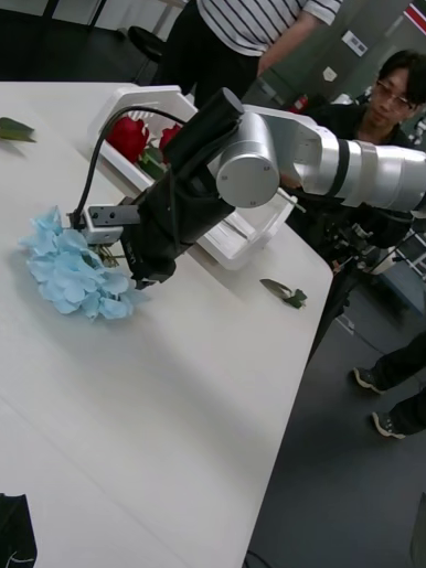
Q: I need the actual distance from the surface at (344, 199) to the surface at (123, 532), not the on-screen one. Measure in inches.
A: approximately 17.3 inches
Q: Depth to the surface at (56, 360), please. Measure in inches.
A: approximately 18.7 inches
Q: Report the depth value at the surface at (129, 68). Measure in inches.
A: approximately 132.6 inches
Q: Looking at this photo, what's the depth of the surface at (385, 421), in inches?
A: approximately 88.0 inches
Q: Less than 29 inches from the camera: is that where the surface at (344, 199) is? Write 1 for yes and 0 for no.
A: 1
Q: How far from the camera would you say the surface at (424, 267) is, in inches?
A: approximately 184.2 inches
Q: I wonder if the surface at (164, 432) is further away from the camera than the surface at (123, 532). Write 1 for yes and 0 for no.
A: 1
